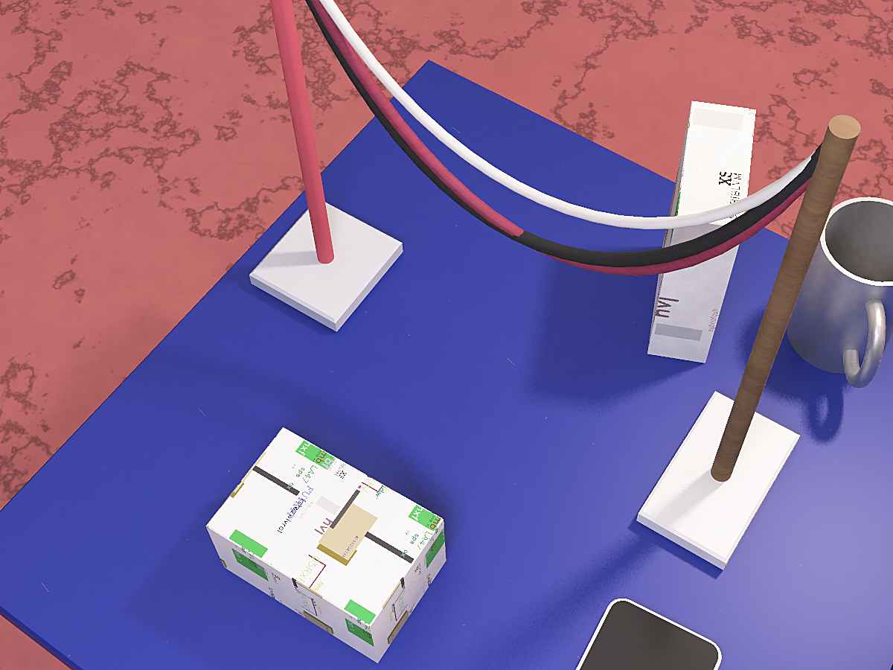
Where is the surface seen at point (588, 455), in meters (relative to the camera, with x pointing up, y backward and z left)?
(-0.079, -0.849, -0.094)

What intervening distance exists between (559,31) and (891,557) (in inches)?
48.64

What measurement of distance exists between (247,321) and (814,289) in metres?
0.388

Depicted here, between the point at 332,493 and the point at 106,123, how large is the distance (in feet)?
3.906

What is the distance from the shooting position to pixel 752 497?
81.4 centimetres

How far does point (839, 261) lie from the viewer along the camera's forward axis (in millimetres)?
880

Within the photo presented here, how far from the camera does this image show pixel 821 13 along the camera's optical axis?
189.6 centimetres

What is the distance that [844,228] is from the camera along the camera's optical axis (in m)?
0.846

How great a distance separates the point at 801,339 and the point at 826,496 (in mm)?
111

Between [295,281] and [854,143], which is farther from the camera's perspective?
[295,281]

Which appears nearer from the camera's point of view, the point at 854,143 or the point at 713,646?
the point at 854,143

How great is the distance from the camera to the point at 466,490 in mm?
838

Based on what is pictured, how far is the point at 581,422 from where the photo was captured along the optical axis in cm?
86.2

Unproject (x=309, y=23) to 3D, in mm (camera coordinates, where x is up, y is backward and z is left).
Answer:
(462, -1909, 203)

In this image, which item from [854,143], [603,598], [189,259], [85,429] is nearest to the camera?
[854,143]

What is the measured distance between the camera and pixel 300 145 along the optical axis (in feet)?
2.656

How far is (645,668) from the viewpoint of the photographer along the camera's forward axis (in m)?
0.764
